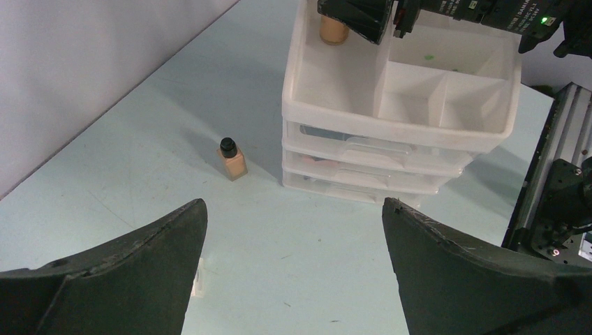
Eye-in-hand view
Tool tip moves 160 millimetres along its heading. Still short of the beige bottle at pixel (229, 151) afterwards?
Options: Yes | No
Yes
You're trying to reach the beige bottle at pixel (229, 151). Move left or right?
Options: left | right
left
How far is the white organizer at pixel (399, 106) displaced sideways from the gripper fingers?
Options: 116 millimetres left | 116 millimetres right
116 millimetres right
How far forward until the jaws are level with the white organizer at pixel (399, 106)?
Options: 975 millimetres | 321 millimetres | 560 millimetres | 184 millimetres
184 millimetres
